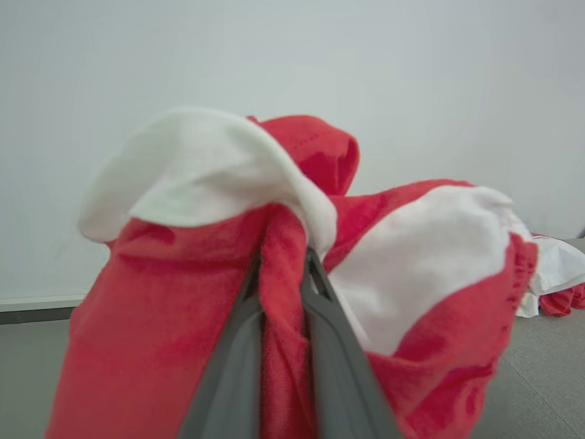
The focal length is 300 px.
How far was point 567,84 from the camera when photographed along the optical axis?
2.791 ft

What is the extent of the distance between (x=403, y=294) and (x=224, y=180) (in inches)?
2.62

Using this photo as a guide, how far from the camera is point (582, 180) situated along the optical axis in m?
1.18

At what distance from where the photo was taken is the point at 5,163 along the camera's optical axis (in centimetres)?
46.2

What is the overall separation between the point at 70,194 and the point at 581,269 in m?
0.88

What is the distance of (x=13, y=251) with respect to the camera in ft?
1.75

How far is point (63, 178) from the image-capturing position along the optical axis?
1.672 feet

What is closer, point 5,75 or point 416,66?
point 5,75

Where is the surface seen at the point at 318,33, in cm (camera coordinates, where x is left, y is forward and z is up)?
(-4.7, 55.4, 34.1)

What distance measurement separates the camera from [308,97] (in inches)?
23.95

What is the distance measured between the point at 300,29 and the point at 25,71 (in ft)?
1.47

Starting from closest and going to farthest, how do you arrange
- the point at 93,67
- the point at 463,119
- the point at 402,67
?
the point at 93,67 < the point at 402,67 < the point at 463,119

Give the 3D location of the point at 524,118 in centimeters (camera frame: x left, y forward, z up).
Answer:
(-66.4, 86.7, 28.9)

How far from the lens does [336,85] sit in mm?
617

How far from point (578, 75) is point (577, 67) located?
0.03 meters

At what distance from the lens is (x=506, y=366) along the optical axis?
0.42 metres

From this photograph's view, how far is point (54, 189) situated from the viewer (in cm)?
51.2

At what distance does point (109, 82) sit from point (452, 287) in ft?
1.86

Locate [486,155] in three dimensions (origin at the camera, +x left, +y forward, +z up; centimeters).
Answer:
(-56.8, 89.1, 18.8)

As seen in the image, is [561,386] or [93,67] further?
[93,67]

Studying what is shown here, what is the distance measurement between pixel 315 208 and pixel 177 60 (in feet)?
1.68

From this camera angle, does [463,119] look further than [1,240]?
Yes

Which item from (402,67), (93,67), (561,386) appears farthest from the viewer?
(402,67)
